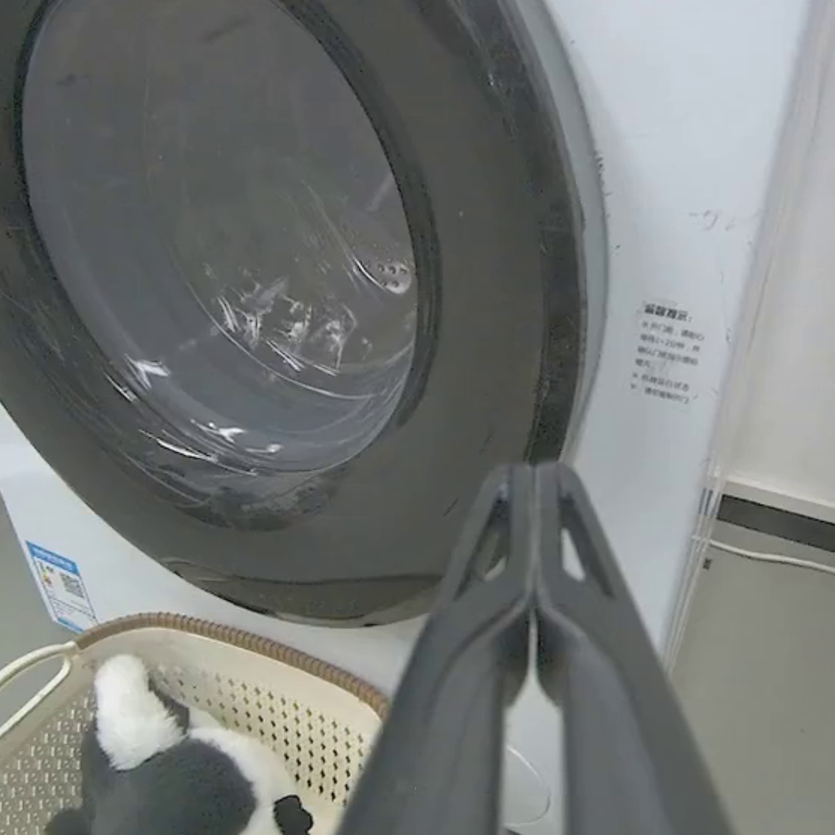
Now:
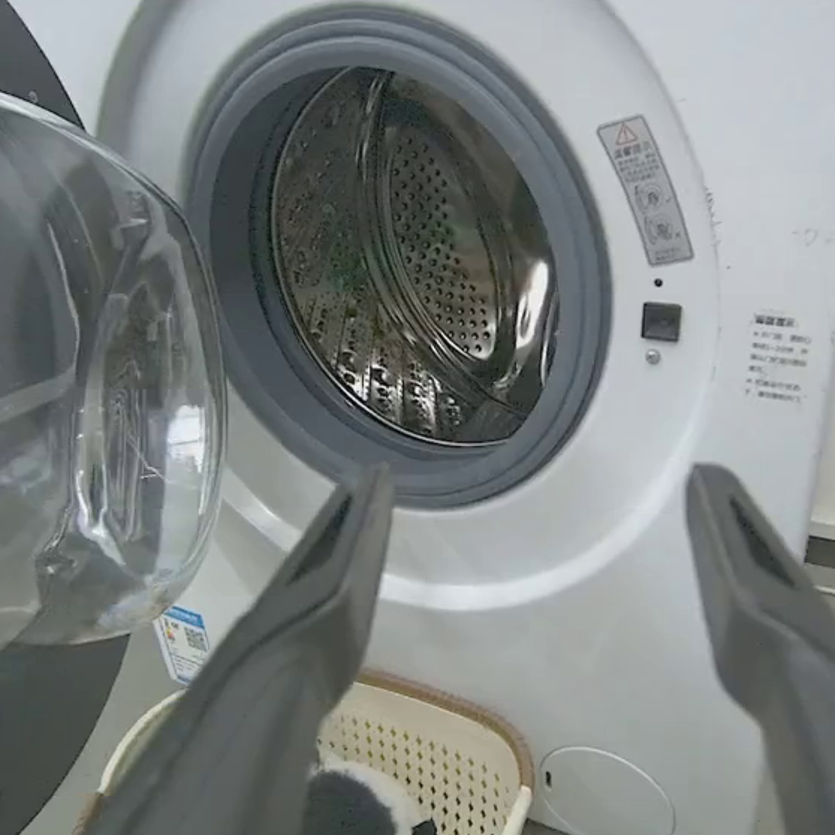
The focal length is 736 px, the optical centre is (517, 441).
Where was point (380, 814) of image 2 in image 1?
[242, 789]
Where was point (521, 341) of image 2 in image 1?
hidden
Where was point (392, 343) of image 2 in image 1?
[305, 271]
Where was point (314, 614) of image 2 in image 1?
on the gripper
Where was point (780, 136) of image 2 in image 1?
[681, 97]
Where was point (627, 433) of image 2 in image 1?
hidden
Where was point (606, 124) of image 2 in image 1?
hidden
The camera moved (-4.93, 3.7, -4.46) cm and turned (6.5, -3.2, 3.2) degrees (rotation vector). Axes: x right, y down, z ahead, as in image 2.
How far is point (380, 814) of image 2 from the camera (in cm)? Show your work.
Match in image 1: (242, 789)
Lens distortion: small
Without the rotation = (242, 789) rotated by (-6.5, 3.2, -3.2) degrees = (295, 904)
Parallax in y = 904 - 814 = 90 px
Pixels from centre = 904 - 441 = 463 px
Depth = (focal length * move down - pixels from centre * move ahead) / parallax = (736 * 3.7 - 463 * (-4.46)) / 90 = (2723.2 - (-2064.98)) / 90 = 4788.18 / 90 = 53.2 cm
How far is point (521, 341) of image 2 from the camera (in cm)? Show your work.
Match in image 1: hidden, so can't triangulate
Depth by eye ≈ 87.3 cm
